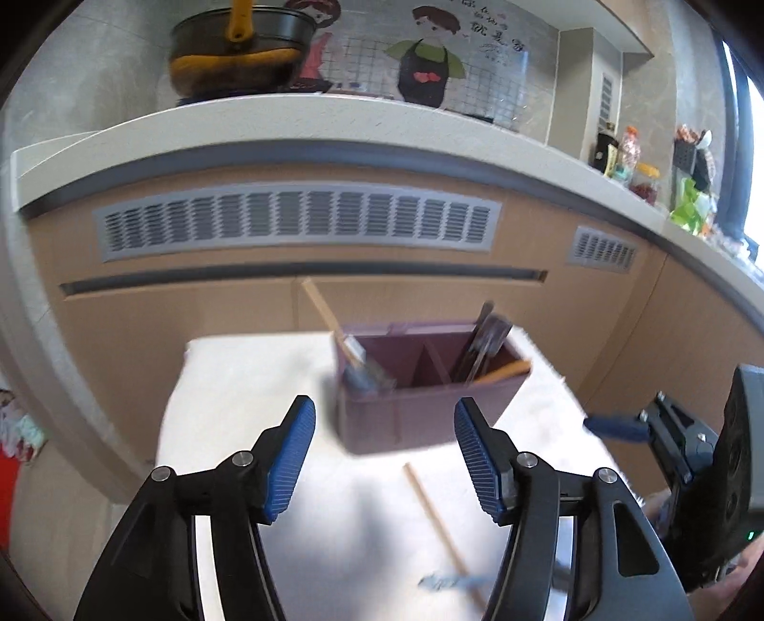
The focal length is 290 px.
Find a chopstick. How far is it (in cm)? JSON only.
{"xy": [412, 477], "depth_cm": 26.7}
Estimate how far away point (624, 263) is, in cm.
52.7
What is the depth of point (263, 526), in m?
0.201
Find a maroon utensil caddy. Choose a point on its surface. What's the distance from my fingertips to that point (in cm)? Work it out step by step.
Where the fingertips would meet: pixel (382, 399), depth ≈ 13.1 cm
Maroon utensil caddy: pixel (409, 417), depth ≈ 24.7 cm
Ahead = object depth - fingertip depth = 24.7 - 13.1 = 11.6 cm
Right of the fingertips ≈ 2.4 cm
Down from the fingertips ≈ 4.7 cm
Distance = √(ahead² + right² + down²) = √(11.6² + 2.4² + 4.7²) = 12.7 cm
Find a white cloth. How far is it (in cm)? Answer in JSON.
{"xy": [354, 544], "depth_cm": 20.3}
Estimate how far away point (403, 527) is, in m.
0.222
